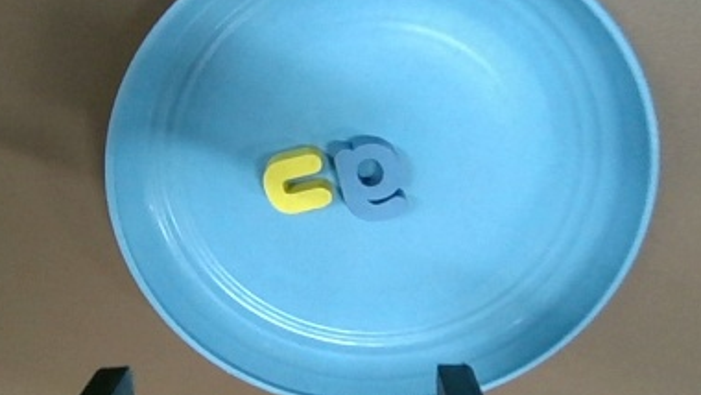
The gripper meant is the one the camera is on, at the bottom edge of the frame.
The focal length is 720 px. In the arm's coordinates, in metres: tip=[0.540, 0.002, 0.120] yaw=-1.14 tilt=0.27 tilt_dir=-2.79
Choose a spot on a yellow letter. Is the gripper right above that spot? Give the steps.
Yellow letter: at (301, 163)
Where the gripper would land: (306, 175)
Gap right in the image ≈ -0.002 m
Gap up in the image ≈ 0.005 m
Image right, in the arm's axes = (cos(yaw), sin(yaw)) = (cos(-1.14), sin(-1.14)) = (0.418, -0.909)
Image up, in the arm's axes = (-sin(yaw), cos(yaw)) = (0.909, 0.418)
Move = gap right × image right + gap up × image up = -0.002 × (0.418, -0.909) + 0.005 × (0.909, 0.418) = (0.004, 0.004) m
Target = tip + move = (0.540, 0.002) + (0.004, 0.004) = (0.544, 0.006) m
Length of the move = √(0.004² + 0.004²) = 0.006 m
Lined up (within 0.02 m)? 0.006 < 0.02, so yes
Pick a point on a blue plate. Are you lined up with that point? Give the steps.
Blue plate: at (428, 35)
Where the gripper would land: (306, 175)
Gap right in the image ≈ 0.044 m
Gap up in the image ≈ 0.052 m
Image right, in the arm's axes = (cos(yaw), sin(yaw)) = (cos(-1.14), sin(-1.14)) = (0.418, -0.909)
Image up, in the arm's axes = (-sin(yaw), cos(yaw)) = (0.909, 0.418)
Move = gap right × image right + gap up × image up = 0.044 × (0.418, -0.909) + 0.052 × (0.909, 0.418) = (0.066, -0.018) m
Target = tip + move = (0.540, 0.002) + (0.066, -0.018) = (0.606, -0.016) m
Length of the move = √(0.066² + (-0.018)²) = 0.068 m
Lined up (within 0.02 m)? 0.068 ≥ 0.02, so no
